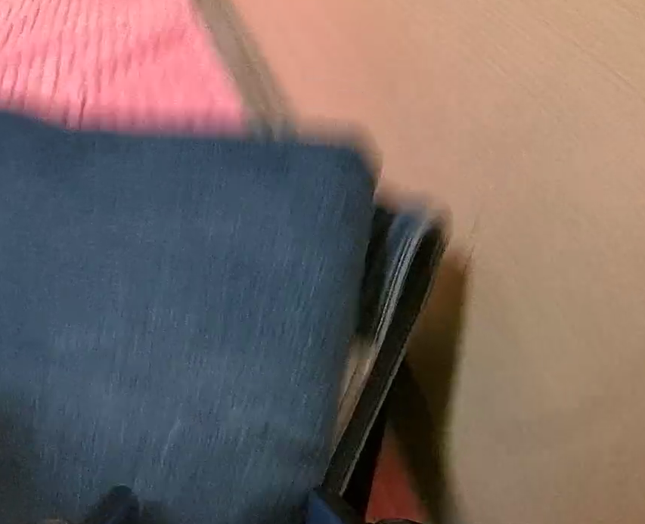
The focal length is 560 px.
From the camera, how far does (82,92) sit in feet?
2.006

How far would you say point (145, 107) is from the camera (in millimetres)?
585

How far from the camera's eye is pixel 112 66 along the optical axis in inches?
25.98

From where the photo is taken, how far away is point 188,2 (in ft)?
2.683

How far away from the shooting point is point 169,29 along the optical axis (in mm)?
743
